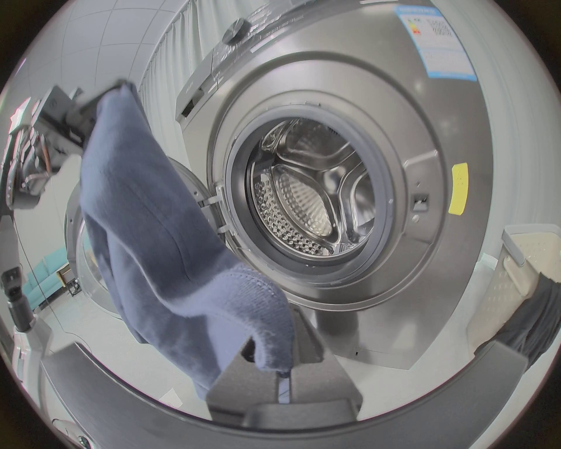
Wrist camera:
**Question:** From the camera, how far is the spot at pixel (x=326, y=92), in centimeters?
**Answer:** Approximately 15.0 centimeters.

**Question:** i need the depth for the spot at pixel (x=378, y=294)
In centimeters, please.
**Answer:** 21.0 centimeters, roughly.

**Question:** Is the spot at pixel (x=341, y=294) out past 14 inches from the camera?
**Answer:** Nope.

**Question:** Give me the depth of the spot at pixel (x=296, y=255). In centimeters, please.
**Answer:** It's about 37.2 centimeters away.

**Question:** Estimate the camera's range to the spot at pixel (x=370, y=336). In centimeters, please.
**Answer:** Around 24.5 centimeters.

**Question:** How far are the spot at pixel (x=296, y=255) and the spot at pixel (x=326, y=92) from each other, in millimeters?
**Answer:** Around 329 millimeters.

